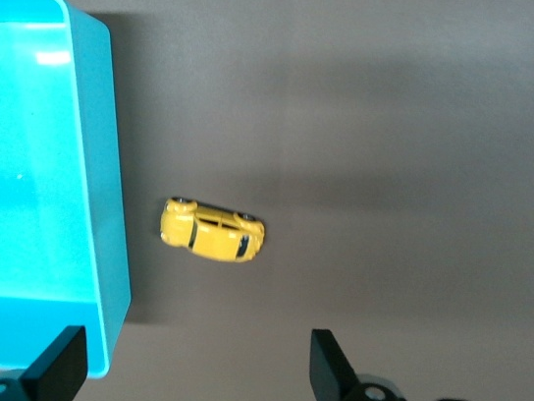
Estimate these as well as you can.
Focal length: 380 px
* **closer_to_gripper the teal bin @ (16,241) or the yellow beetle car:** The yellow beetle car.
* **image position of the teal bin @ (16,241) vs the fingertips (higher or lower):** Higher.
